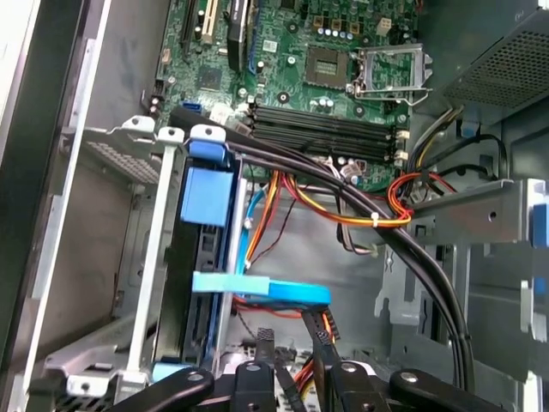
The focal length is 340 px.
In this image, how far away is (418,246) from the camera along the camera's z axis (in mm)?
221

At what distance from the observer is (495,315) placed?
0.190m

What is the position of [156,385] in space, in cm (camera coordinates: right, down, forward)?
(-3.4, 5.1, 9.8)

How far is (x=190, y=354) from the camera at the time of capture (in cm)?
15.9

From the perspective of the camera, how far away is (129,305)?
11.78 inches

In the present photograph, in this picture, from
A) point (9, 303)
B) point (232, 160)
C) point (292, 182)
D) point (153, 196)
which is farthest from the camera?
point (153, 196)

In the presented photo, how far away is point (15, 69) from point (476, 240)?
1.376 feet

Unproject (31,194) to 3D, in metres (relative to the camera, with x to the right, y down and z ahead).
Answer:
(-0.103, -0.007, 0.142)

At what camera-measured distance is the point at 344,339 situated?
1.042ft

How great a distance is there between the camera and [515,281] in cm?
17.8

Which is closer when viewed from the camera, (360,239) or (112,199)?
(112,199)

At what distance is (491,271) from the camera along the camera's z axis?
0.665 ft

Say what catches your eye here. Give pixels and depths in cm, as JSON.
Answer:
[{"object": "metal drive cage", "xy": [150, 252], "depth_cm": 16.2}, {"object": "upright blue bracket", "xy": [207, 172], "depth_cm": 16.7}, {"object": "disk", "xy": [204, 196], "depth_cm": 16.5}]

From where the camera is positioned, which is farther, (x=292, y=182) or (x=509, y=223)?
(x=292, y=182)

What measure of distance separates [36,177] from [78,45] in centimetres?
6.4

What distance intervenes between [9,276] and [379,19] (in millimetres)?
371

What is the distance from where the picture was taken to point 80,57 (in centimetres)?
15.6

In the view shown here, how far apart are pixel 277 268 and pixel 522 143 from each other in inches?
10.36
